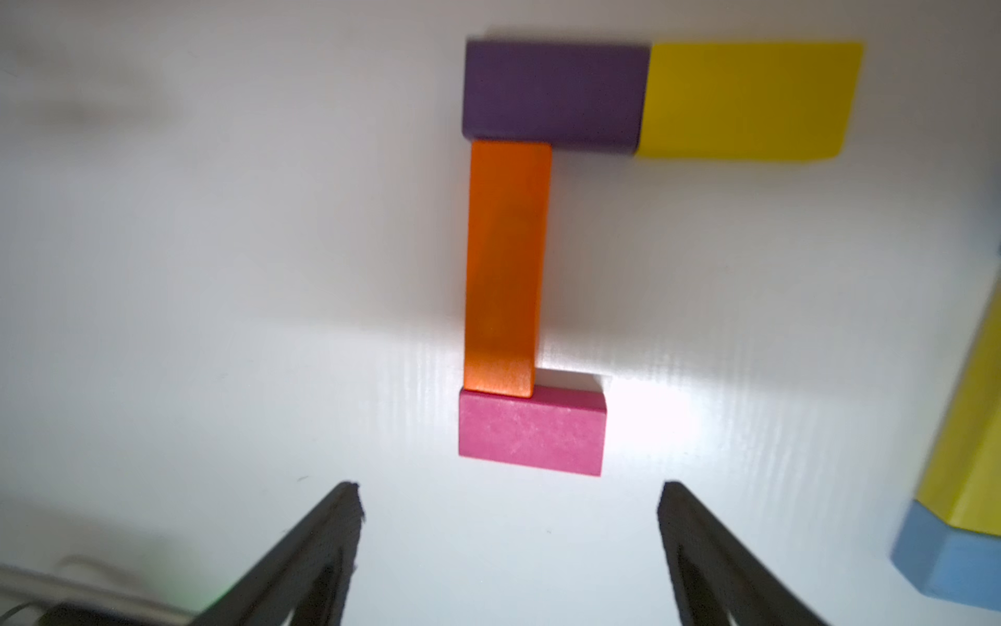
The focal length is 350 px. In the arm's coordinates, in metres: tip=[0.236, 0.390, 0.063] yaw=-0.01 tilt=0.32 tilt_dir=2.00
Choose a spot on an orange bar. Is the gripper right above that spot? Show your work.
Orange bar: pixel (509, 172)
Where the gripper would land: (522, 423)
Error right in the image ≈ -0.006 m
Error up in the image ≈ 0.088 m
Image right, in the arm's axes = (cos(yaw), sin(yaw)) = (cos(-0.01), sin(-0.01)) = (1.000, -0.010)
Image up, in the arm's axes = (-sin(yaw), cos(yaw)) = (0.010, 1.000)
Move = error right · image right + error up · image up = -0.006 · (1.000, -0.010) + 0.088 · (0.010, 1.000) = (-0.005, 0.088) m
Target = tip + move = (0.236, 0.390) + (-0.005, 0.088) = (0.231, 0.478) m
Length of the move = √((-0.005)² + 0.088²) = 0.088 m
Lined up (within 0.02 m)? 0.088 ≥ 0.02, so no
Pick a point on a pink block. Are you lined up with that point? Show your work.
Pink block: pixel (544, 431)
Where the gripper would land: (522, 423)
Error right in the image ≈ 0.008 m
Error up in the image ≈ -0.003 m
Image right, in the arm's axes = (cos(yaw), sin(yaw)) = (cos(-0.01), sin(-0.01)) = (1.000, -0.010)
Image up, in the arm's axes = (-sin(yaw), cos(yaw)) = (0.010, 1.000)
Move = error right · image right + error up · image up = 0.008 · (1.000, -0.010) + (-0.003) · (0.010, 1.000) = (0.008, -0.003) m
Target = tip + move = (0.236, 0.390) + (0.008, -0.003) = (0.244, 0.387) m
Length of the move = √(0.008² + (-0.003)²) = 0.009 m
Lined up (within 0.02 m)? 0.009 < 0.02, so yes
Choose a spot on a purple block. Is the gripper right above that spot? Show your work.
Purple block: pixel (558, 94)
Where the gripper would land: (522, 423)
Error right in the image ≈ 0.011 m
Error up in the image ≈ 0.111 m
Image right, in the arm's axes = (cos(yaw), sin(yaw)) = (cos(-0.01), sin(-0.01)) = (1.000, -0.010)
Image up, in the arm's axes = (-sin(yaw), cos(yaw)) = (0.010, 1.000)
Move = error right · image right + error up · image up = 0.011 · (1.000, -0.010) + 0.111 · (0.010, 1.000) = (0.012, 0.111) m
Target = tip + move = (0.236, 0.390) + (0.012, 0.111) = (0.248, 0.501) m
Length of the move = √(0.012² + 0.111²) = 0.112 m
Lined up (within 0.02 m)? 0.112 ≥ 0.02, so no
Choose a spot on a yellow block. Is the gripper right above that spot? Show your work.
Yellow block: pixel (738, 100)
Where the gripper would land: (522, 423)
Error right in the image ≈ 0.068 m
Error up in the image ≈ 0.108 m
Image right, in the arm's axes = (cos(yaw), sin(yaw)) = (cos(-0.01), sin(-0.01)) = (1.000, -0.010)
Image up, in the arm's axes = (-sin(yaw), cos(yaw)) = (0.010, 1.000)
Move = error right · image right + error up · image up = 0.068 · (1.000, -0.010) + 0.108 · (0.010, 1.000) = (0.069, 0.107) m
Target = tip + move = (0.236, 0.390) + (0.069, 0.107) = (0.305, 0.497) m
Length of the move = √(0.069² + 0.107²) = 0.127 m
Lined up (within 0.02 m)? 0.127 ≥ 0.02, so no
